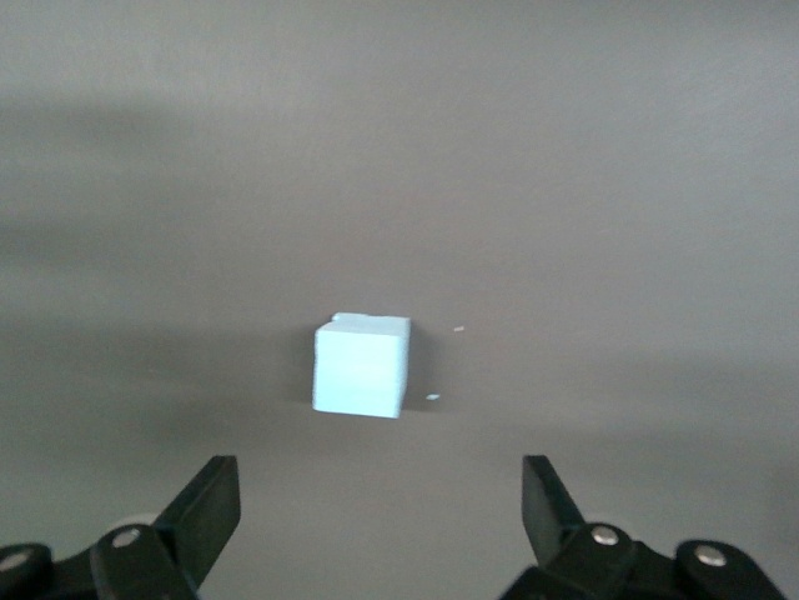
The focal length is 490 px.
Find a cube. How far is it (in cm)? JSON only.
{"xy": [362, 365], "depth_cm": 33.0}
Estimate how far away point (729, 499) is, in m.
0.395
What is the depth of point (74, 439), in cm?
42.5
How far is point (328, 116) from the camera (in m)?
0.364
